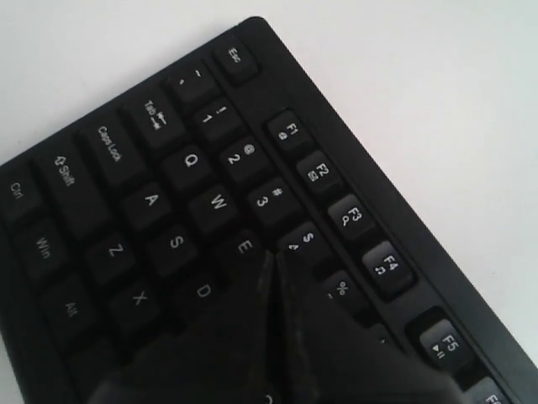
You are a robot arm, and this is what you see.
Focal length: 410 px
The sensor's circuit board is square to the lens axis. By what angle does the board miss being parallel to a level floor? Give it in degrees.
14 degrees.

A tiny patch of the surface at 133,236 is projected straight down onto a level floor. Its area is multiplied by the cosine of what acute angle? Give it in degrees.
4 degrees.

